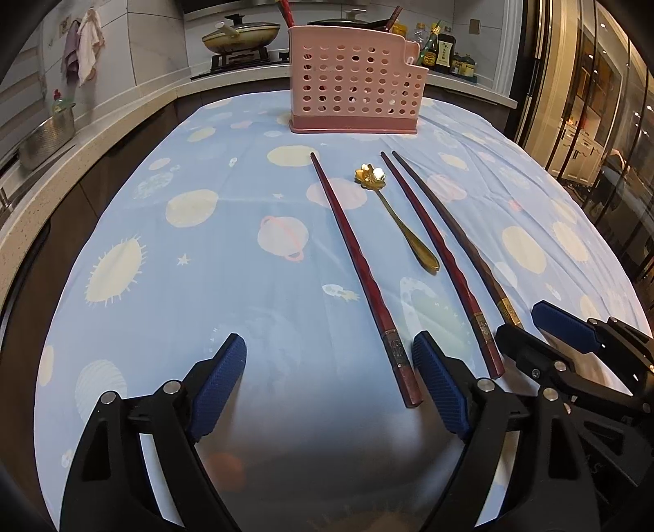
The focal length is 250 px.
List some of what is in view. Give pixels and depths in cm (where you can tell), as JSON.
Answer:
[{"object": "pale speckled stone counter", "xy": [135, 110]}, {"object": "light blue planet-print cloth", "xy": [229, 262], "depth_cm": 15.0}]

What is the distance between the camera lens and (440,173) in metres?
0.238

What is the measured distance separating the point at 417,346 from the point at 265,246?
10.9 centimetres

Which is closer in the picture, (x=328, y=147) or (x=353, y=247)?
(x=353, y=247)

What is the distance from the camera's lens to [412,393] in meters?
0.100

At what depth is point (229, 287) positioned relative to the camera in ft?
0.454

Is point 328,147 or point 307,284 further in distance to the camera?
point 328,147

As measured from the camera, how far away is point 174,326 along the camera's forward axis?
119 mm

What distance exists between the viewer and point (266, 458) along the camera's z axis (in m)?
0.082

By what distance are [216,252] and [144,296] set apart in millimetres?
58

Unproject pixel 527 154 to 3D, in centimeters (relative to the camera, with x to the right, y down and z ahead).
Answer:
(40.1, -22.3, 35.0)

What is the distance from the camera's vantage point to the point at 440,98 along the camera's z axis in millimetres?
704

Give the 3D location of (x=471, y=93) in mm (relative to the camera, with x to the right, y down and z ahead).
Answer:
(545, -652, 674)

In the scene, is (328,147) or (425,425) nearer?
(425,425)

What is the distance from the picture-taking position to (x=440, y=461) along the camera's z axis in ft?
0.260

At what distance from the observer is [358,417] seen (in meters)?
0.096

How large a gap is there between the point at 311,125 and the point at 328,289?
0.244 meters

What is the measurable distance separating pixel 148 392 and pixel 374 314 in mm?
130
